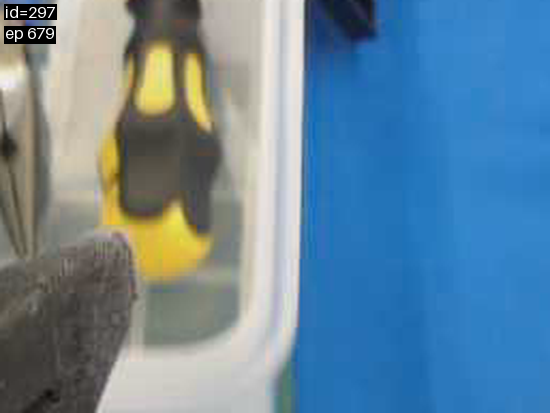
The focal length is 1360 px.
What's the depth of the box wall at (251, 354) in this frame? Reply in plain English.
The picture puts the box wall at (251, 354) at a depth of 23.1 cm.

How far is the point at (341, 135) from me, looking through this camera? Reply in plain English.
The distance between the lens and the point at (341, 135) is 34.1 cm.

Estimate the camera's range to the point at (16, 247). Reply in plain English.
Relative to the camera, the point at (16, 247) sits at a depth of 31.8 cm.

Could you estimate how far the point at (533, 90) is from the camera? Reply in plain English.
The point at (533, 90) lies at roughly 34.6 cm from the camera.

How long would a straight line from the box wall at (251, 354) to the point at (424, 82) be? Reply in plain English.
Straight-line distance, the box wall at (251, 354) to the point at (424, 82): 13.7 cm.

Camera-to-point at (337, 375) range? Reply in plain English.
The scene depth at the point at (337, 375) is 30.7 cm.

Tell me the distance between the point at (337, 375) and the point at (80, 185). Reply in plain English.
Measured point to point, the point at (337, 375) and the point at (80, 185) are 7.9 cm apart.

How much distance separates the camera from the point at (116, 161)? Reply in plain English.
The distance from the camera to the point at (116, 161) is 30.7 cm.

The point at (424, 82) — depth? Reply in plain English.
The point at (424, 82) is at a depth of 34.8 cm.

